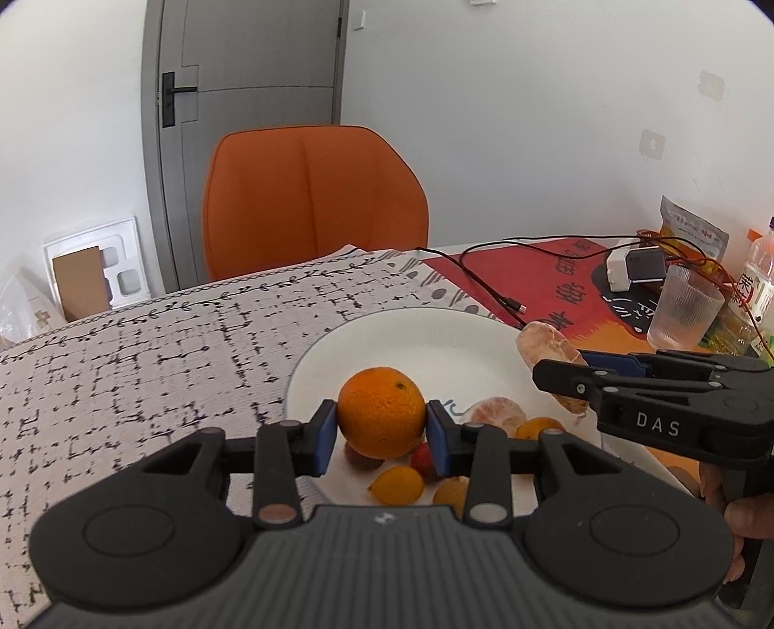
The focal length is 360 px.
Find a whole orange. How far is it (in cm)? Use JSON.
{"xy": [381, 412], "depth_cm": 13.7}
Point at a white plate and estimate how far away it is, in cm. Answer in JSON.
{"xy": [387, 334], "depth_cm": 28.6}
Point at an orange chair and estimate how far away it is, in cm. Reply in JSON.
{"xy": [309, 197], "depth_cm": 68.7}
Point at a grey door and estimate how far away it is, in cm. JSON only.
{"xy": [252, 57], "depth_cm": 111.9}
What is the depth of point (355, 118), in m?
1.395
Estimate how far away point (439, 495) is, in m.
0.176
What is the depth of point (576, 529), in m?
0.050
